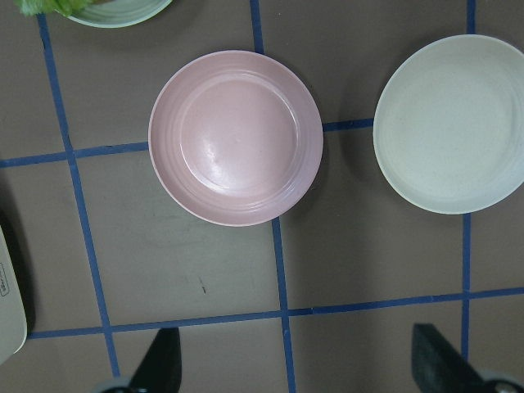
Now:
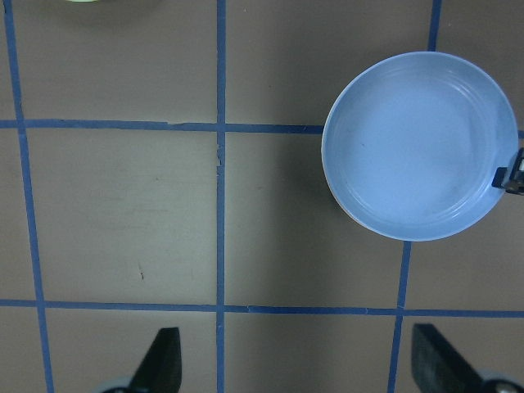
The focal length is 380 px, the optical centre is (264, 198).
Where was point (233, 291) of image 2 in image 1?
[295, 295]
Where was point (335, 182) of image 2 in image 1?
[389, 173]
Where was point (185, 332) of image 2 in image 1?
[251, 340]
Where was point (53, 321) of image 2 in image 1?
[121, 345]
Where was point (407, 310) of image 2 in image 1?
[473, 293]
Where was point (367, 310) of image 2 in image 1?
[432, 298]
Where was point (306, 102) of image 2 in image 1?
[350, 97]
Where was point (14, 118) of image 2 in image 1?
[63, 150]
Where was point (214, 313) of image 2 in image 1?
[279, 319]
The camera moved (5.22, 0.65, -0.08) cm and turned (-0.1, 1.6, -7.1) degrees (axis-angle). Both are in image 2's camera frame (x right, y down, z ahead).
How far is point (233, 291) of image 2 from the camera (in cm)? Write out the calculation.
Match in image 1: (295, 295)
Lens distortion: small
Without the rotation = (295, 295) rotated by (0.1, -1.6, 7.1) degrees = (272, 297)
Disparity in x = 272 − 233 = 39 px
Pixels from centre = 272 − 264 = 8 px
Depth = (focal length × move right − pixels from centre × move ahead) / disparity = (380 × 5.22 − 8 × (-0.08)) / 39 = (1983.6 − (-0.64)) / 39 = 1984.24 / 39 = 50.9 cm
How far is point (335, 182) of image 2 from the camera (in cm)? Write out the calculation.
Match in image 1: (389, 173)
Lens distortion: small
Without the rotation = (389, 173) rotated by (0.1, -1.6, 7.1) degrees = (380, 187)
Disparity in x = 380 − 335 = 45 px
Pixels from centre = 380 − 264 = 116 px
Depth = (focal length × move right − pixels from centre × move ahead) / disparity = (380 × 5.22 − 116 × (-0.08)) / 45 = (1983.6 − (-9.28)) / 45 = 1992.88 / 45 = 44.3 cm
